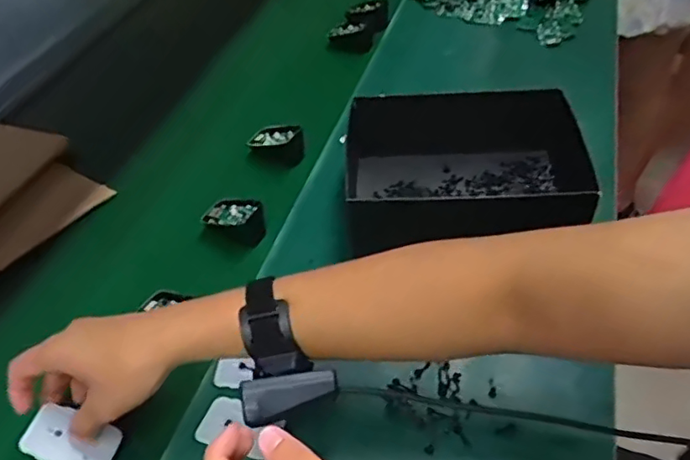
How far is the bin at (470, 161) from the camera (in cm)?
63.4
